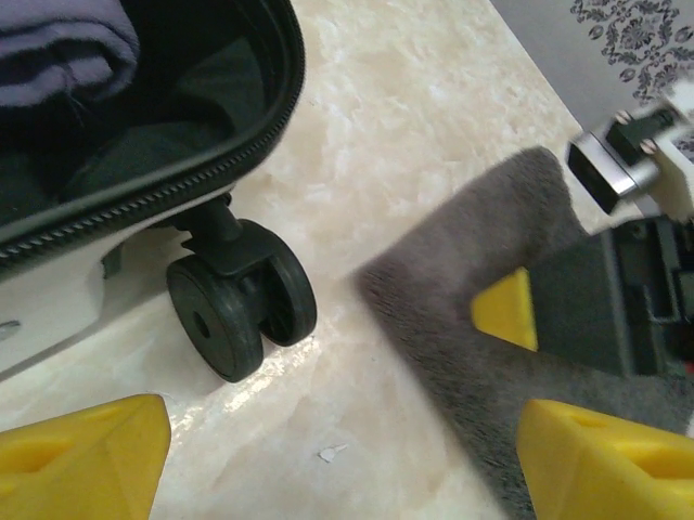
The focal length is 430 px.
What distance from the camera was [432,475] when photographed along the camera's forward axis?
23.1 cm

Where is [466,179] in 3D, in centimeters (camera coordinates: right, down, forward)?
(10.1, -6.7, 33.9)

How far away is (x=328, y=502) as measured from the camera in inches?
7.95

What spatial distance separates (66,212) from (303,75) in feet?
0.255

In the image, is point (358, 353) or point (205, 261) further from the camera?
point (358, 353)

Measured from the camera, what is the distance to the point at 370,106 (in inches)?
12.56

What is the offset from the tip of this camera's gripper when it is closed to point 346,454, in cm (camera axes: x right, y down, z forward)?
(0.3, 6.2, 12.1)

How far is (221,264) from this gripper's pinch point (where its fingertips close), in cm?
8.6

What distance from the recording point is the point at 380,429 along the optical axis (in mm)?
228

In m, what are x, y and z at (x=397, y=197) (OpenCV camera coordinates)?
(0.040, -0.046, 0.297)

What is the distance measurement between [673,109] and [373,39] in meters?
0.232

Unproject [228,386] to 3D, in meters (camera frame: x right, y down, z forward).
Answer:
(-0.053, 0.058, 0.201)

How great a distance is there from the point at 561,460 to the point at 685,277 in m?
0.128

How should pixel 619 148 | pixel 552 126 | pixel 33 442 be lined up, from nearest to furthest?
pixel 33 442 → pixel 619 148 → pixel 552 126

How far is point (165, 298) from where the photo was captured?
203mm

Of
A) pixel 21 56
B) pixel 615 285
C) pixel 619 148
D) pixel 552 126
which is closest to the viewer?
pixel 21 56

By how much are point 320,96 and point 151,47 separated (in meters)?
0.163

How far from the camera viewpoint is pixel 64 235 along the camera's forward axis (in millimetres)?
88

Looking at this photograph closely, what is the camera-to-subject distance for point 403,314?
0.261 m

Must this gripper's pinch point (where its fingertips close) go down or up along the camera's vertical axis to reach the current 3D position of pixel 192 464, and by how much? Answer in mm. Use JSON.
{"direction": "down", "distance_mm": 52}

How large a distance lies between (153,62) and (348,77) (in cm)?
19.5

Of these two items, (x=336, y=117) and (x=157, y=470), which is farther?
(x=336, y=117)

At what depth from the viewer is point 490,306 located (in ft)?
0.657

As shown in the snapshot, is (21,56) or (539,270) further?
(539,270)

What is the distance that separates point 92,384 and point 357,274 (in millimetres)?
147

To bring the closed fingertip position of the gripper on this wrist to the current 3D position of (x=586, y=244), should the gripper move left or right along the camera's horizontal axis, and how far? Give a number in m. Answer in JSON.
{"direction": "right", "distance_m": 0.099}

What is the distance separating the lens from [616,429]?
2.95 inches
